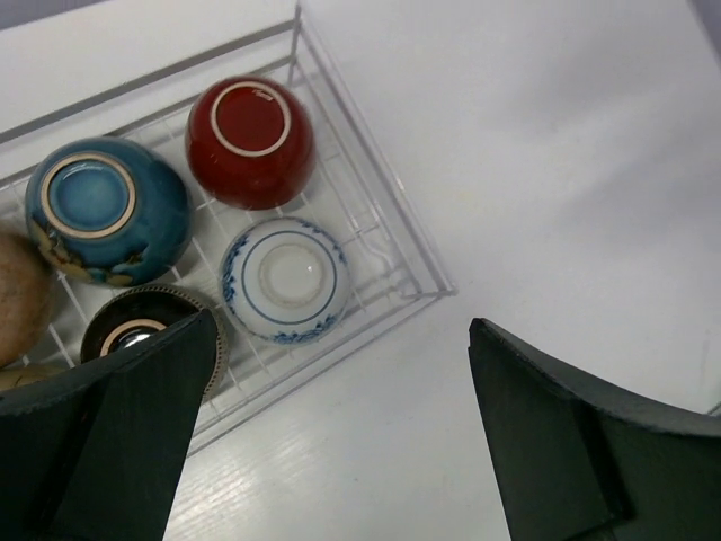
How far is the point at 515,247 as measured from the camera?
0.50m

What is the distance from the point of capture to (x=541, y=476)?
9.1cm

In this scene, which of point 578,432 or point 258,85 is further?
point 258,85

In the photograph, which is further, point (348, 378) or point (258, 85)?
point (348, 378)

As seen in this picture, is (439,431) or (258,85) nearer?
(258,85)

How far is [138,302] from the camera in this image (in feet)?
1.08

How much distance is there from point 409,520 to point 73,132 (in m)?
0.50

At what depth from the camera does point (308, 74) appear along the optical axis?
1.535ft

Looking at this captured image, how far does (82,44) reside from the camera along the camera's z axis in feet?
1.38

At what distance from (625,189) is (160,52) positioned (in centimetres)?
55.3

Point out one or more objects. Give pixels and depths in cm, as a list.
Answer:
- blue-and-white bowl (284, 278): 34.2 cm
- red bowl (250, 141): 33.9 cm

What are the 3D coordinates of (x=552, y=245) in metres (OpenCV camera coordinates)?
(0.226, -0.033, 0.513)

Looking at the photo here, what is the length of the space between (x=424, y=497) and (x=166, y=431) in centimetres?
40.7

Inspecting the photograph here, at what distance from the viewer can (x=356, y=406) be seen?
44.6cm

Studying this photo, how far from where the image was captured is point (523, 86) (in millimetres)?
525

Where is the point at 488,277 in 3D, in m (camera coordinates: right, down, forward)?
(0.144, 0.005, 0.492)

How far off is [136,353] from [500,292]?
44.2 cm

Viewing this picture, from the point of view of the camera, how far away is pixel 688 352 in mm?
542
